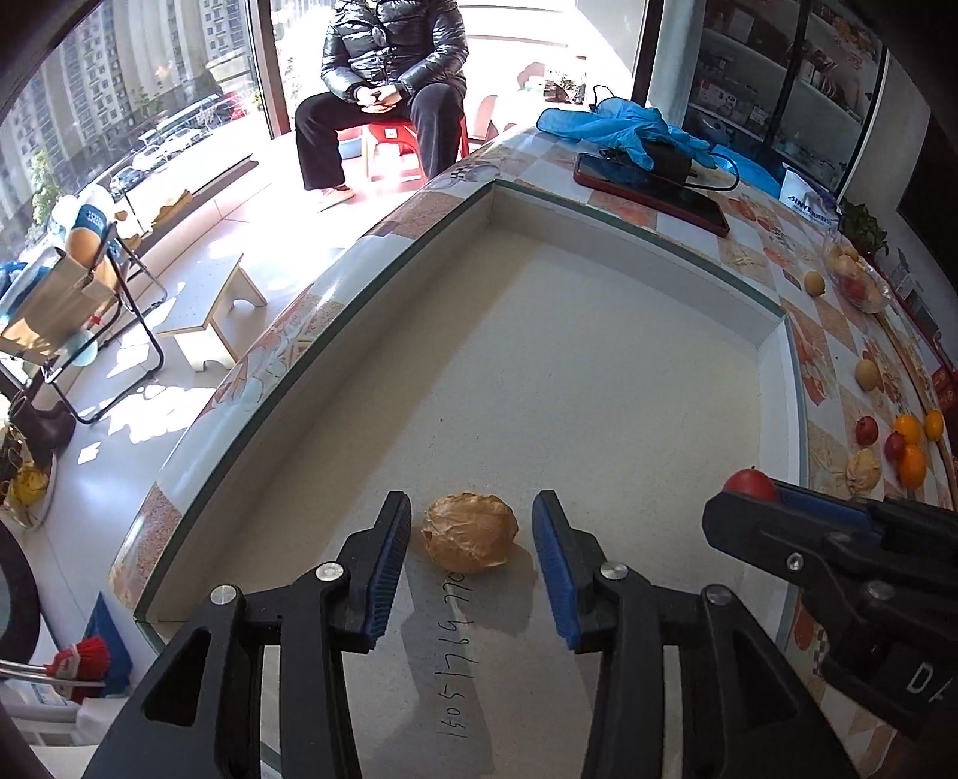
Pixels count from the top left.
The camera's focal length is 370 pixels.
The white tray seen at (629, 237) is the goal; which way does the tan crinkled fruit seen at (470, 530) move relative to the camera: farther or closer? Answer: farther
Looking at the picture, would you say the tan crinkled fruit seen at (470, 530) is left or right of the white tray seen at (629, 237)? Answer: left
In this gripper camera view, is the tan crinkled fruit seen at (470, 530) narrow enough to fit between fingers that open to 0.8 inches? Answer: no
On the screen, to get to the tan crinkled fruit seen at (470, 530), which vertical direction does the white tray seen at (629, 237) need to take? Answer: down
